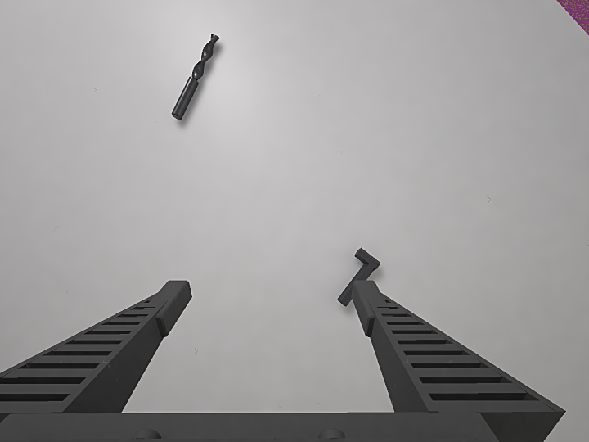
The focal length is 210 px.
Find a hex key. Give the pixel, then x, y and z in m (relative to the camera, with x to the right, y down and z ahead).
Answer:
(361, 274), at (0.055, 0.044, 0.178)

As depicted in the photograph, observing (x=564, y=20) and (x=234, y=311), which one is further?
(x=564, y=20)

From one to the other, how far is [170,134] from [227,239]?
123mm

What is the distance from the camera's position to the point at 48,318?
196 millimetres

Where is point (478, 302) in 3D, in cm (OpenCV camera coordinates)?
(15.2, 6.7, 17.7)

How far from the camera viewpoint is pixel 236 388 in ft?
0.584

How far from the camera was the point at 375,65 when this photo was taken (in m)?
0.215

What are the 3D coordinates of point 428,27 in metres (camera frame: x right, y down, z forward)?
(0.136, -0.197, 0.218)

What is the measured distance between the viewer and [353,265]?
0.187 m

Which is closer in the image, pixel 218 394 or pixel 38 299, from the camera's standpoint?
pixel 218 394

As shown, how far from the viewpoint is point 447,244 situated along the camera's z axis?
18.5 centimetres

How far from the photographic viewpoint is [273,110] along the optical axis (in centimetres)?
21.4

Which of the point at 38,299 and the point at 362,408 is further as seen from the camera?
the point at 38,299

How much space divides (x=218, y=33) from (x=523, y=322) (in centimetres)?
39.4

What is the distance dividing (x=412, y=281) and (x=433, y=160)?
112mm

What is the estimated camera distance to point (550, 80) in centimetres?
20.2

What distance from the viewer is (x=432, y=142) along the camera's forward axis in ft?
0.656

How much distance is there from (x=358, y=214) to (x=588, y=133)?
21.8cm
